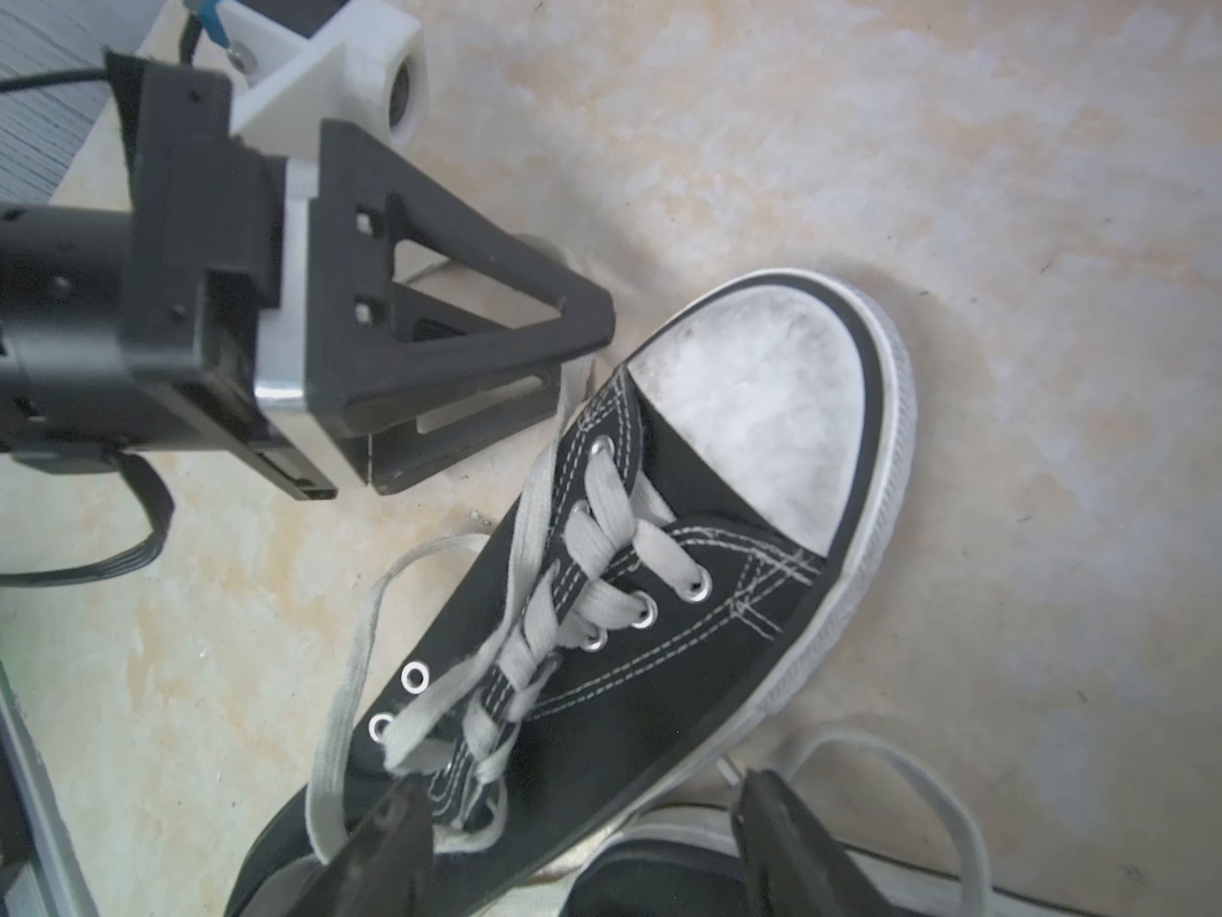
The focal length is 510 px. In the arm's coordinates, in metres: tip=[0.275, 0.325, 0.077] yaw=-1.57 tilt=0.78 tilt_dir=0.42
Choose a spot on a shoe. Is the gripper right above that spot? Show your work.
Shoe: at (655, 600)
Spot straight below the gripper: (647, 739)
Offset right in the image ≈ 0.004 m
Offset up in the image ≈ 0.031 m
Image right, in the arm's axes = (cos(yaw), sin(yaw)) = (cos(-1.57), sin(-1.57)) = (0.001, -1.000)
Image up, in the arm's axes = (-sin(yaw), cos(yaw)) = (1.000, 0.001)
Move = offset right * image right + offset up * image up = 0.004 * (0.001, -1.000) + 0.031 * (1.000, 0.001) = (0.031, -0.004) m
New position = tip + move = (0.275, 0.325) + (0.031, -0.004) = (0.306, 0.321) m
Distance to move = sqrt(0.031^2 + (-0.004)^2) = 0.031 m
Lined up (within 0.02 m)? 0.031 >= 0.02, so no
